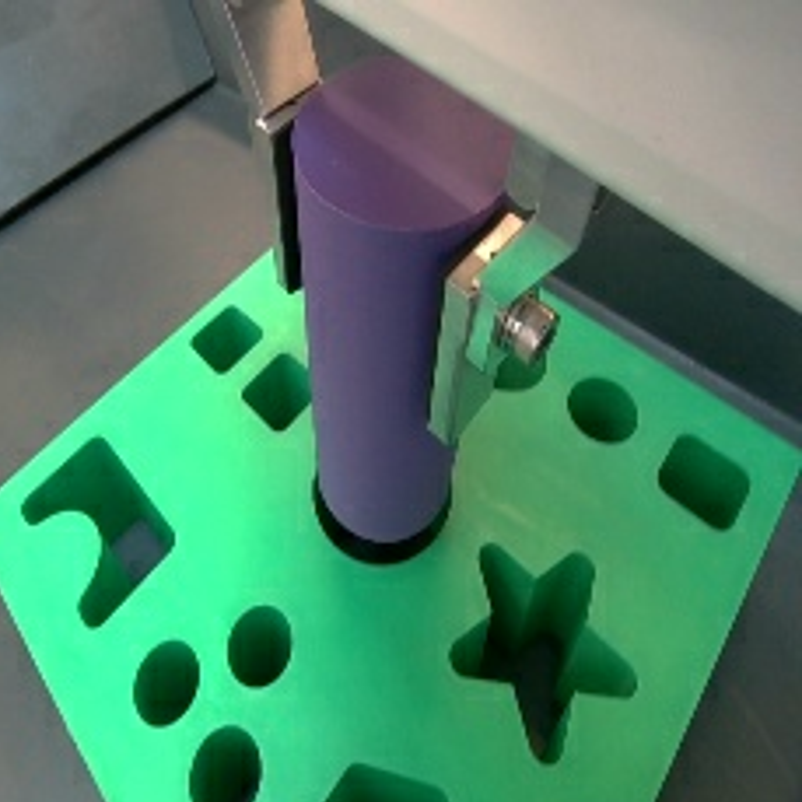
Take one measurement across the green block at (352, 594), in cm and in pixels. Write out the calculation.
Physical size ≈ 24.3 cm
Endpoints: (39, 457), (677, 737)
Size in pixels = sqrt((677 - 39)^2 + (737 - 457)^2) = 697 px
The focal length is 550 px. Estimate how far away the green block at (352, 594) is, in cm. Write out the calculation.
Depth = focal length * physical size / size in pixels = 550 * 24.3 / 697 = 19.2 cm
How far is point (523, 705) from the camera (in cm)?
21.3
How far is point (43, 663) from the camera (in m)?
0.184
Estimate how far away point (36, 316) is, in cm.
35.6
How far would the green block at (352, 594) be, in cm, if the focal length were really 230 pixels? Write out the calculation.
Depth = focal length * physical size / size in pixels = 230 * 24.3 / 697 = 8.0 cm
